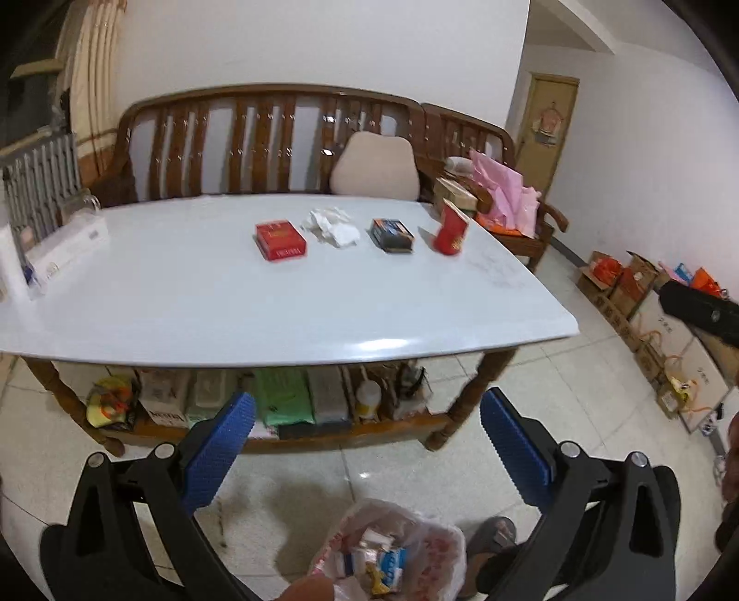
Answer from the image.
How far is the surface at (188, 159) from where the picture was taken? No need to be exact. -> 1.10 m
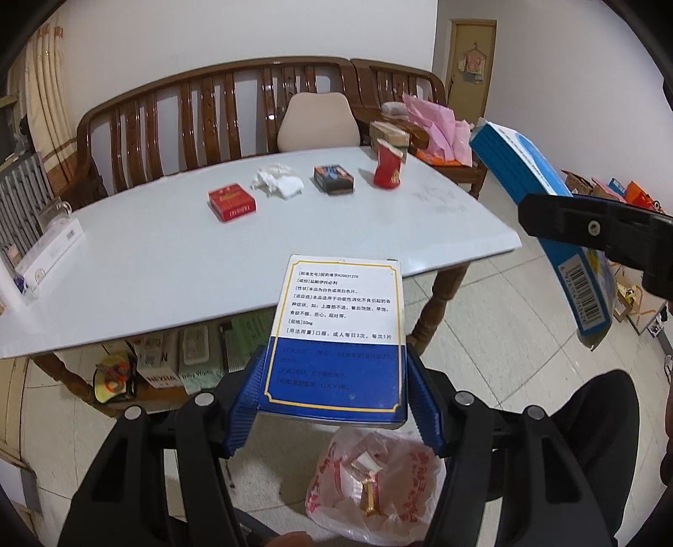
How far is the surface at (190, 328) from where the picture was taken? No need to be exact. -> 0.25 m
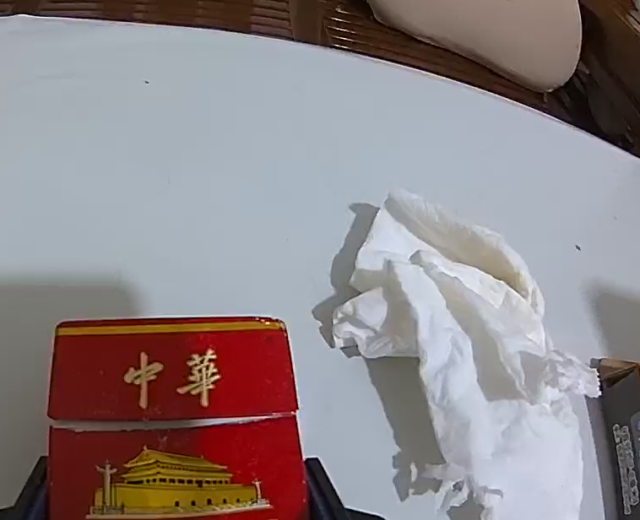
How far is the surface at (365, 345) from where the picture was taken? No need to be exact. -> 0.16 m
